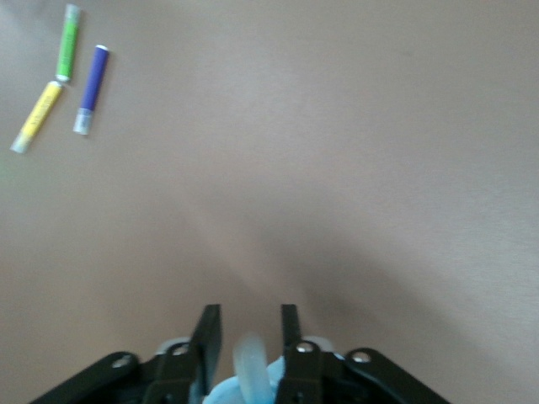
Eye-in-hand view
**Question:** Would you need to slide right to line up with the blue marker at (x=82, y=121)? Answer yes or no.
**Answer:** no

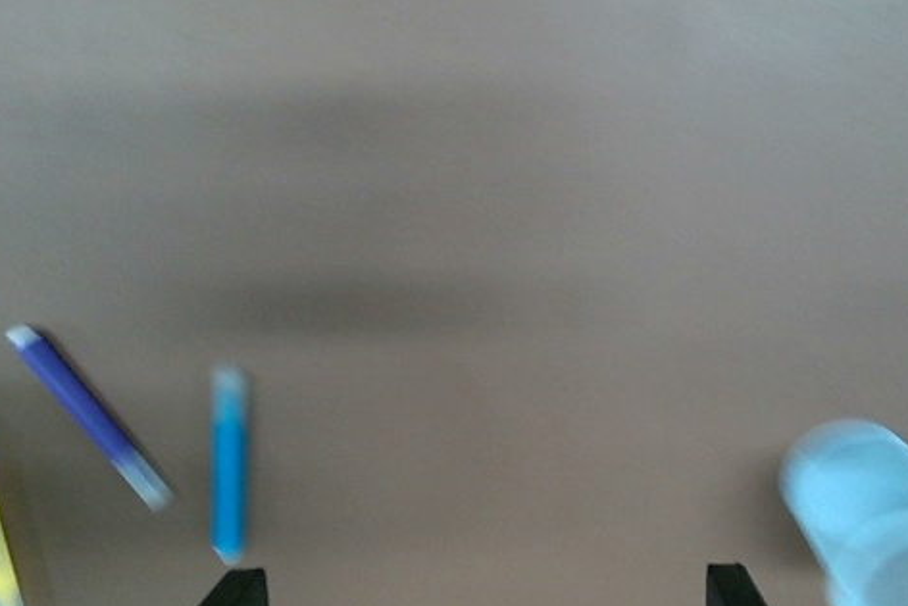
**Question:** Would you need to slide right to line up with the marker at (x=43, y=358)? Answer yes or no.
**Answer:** no

